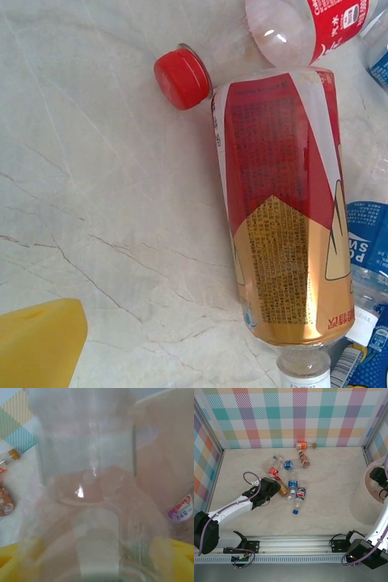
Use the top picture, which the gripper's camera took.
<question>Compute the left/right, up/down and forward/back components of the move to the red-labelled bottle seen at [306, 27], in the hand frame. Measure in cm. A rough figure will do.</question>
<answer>I'd say 4 centimeters right, 8 centimeters up and 13 centimeters forward.</answer>
